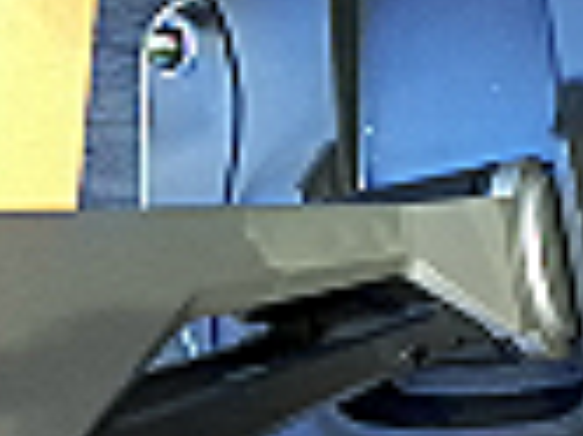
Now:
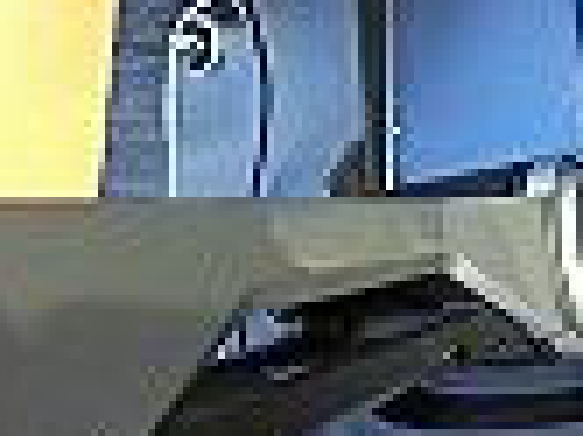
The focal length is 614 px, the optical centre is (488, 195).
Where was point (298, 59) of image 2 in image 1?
[270, 61]
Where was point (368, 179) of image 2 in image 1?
[340, 180]
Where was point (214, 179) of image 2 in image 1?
[185, 183]
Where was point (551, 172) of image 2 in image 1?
[516, 172]
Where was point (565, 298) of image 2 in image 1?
[530, 299]
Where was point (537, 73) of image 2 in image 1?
[507, 76]
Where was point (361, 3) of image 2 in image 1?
[334, 5]
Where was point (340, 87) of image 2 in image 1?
[313, 90]
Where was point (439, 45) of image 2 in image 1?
[411, 48]
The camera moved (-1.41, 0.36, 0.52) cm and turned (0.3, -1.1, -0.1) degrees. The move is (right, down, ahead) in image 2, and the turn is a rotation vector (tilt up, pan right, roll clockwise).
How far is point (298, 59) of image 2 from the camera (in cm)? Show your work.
Same point in image 1: (270, 61)
Lens distortion: small
Corrected for the turn = (270, 61) rotated by (-0.3, 1.1, 0.1) degrees = (284, 65)
Shift in x = 284 - 298 = -14 px
Pixels from centre = 284 - 488 = -204 px
Depth = (focal length * move right - pixels from centre * move ahead) / shift = (614 * (-1.41) - (-204) * 0.52) / (-14) = (-865.74 - (-106.08)) / (-14) = -759.66 / (-14) = 54.3 cm
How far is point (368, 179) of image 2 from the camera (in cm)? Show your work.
Same point in image 1: (340, 180)
Lens distortion: small
Corrected for the turn = (340, 180) rotated by (-0.3, 1.1, 0.1) degrees = (352, 183)
Shift in x = 352 - 368 = -16 px
Pixels from centre = 352 - 488 = -136 px
Depth = (focal length * move right - pixels from centre * move ahead) / shift = (614 * (-1.41) - (-136) * 0.52) / (-16) = (-865.74 - (-70.72)) / (-16) = -795.02 / (-16) = 49.7 cm
